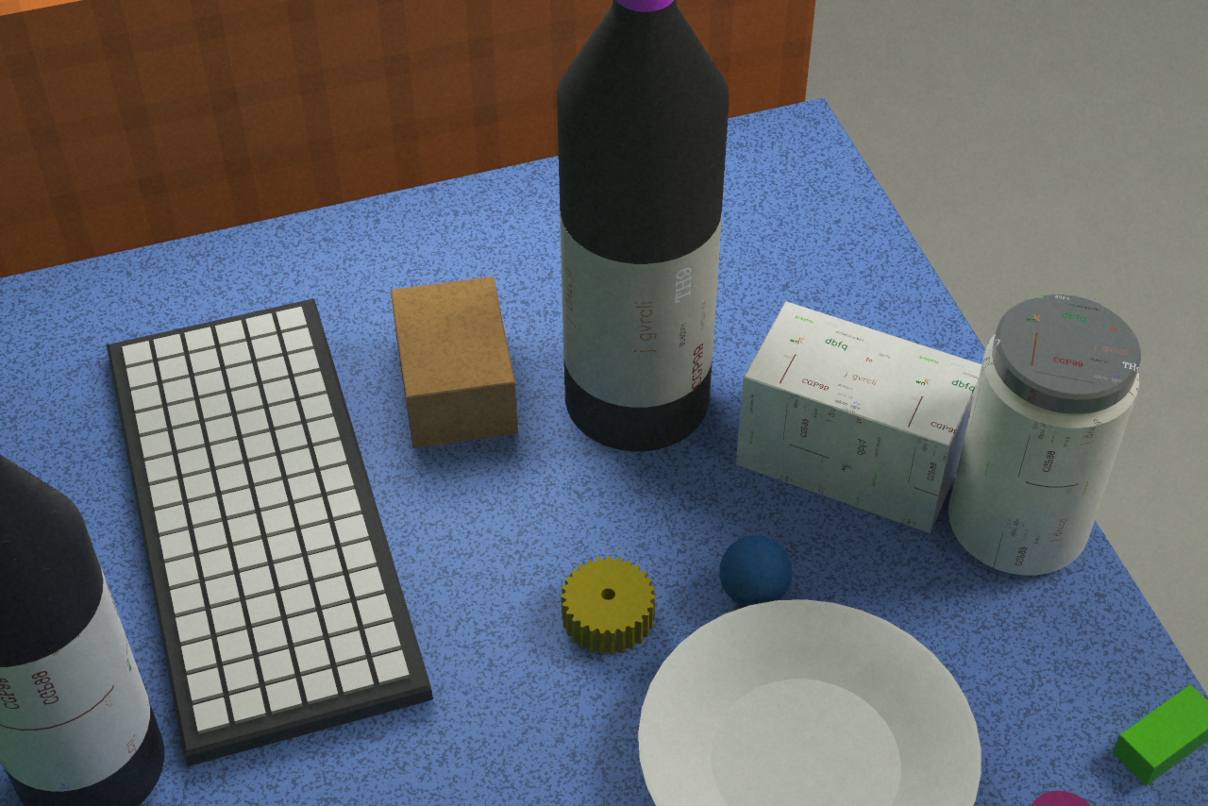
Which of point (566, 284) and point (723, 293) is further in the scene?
point (723, 293)

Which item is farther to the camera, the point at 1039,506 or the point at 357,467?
the point at 357,467

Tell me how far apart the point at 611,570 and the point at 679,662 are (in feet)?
0.227

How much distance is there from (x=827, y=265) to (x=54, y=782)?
57.6cm

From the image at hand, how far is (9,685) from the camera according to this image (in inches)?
31.34

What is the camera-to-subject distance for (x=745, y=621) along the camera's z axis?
955 millimetres

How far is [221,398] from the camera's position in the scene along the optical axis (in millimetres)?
1065

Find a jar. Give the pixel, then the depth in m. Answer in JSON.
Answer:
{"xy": [1044, 433], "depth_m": 0.904}

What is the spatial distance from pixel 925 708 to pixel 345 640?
1.006ft

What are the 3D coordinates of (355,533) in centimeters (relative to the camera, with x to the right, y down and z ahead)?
(-13.9, 7.3, 99.9)

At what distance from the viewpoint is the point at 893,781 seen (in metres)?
0.911

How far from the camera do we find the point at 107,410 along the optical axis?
1.081 m

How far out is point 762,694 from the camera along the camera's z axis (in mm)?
945

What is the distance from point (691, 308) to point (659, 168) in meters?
0.112

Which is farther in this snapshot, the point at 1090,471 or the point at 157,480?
the point at 157,480

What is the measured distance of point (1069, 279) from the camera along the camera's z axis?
2.269 metres

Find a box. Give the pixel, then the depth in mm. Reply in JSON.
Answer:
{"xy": [856, 415], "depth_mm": 975}

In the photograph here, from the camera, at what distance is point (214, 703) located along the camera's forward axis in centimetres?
92.7

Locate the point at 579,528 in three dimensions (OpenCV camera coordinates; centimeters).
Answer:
(-1.4, 7.1, 102.2)
